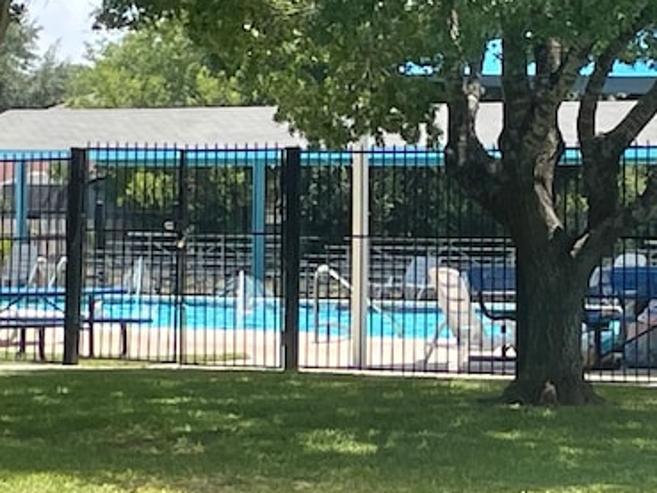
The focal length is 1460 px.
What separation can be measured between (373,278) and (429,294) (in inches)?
85.3

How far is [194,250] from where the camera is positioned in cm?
2561

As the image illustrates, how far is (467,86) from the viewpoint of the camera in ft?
41.1

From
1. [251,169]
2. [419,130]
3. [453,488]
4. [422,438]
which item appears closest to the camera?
[453,488]

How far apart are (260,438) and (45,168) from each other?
21.2m

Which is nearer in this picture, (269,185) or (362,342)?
(362,342)

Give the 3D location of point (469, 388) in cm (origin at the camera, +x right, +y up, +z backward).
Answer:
(131, -133, -1359)

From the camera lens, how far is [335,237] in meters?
17.7

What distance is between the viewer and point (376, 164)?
64.5 feet

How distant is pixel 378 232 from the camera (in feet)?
73.0

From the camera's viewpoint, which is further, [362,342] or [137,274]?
[137,274]

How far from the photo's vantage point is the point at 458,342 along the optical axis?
16.8 metres

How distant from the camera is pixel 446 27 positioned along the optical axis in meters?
8.94

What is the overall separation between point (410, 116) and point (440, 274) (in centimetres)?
306

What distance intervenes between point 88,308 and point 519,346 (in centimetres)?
649

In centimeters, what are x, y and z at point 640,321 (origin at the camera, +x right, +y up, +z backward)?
(358, -86, -1663)

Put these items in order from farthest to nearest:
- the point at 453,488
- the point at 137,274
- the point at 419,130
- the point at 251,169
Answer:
the point at 251,169 → the point at 137,274 → the point at 419,130 → the point at 453,488

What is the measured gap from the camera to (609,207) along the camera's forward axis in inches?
468

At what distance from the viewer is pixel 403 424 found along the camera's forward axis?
36.1 ft

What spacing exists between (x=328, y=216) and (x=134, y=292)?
4.74 m

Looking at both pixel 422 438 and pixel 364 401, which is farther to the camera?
pixel 364 401

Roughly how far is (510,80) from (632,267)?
16.8 feet

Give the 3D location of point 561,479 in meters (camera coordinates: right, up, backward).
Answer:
(1.36, -1.36, -8.42)
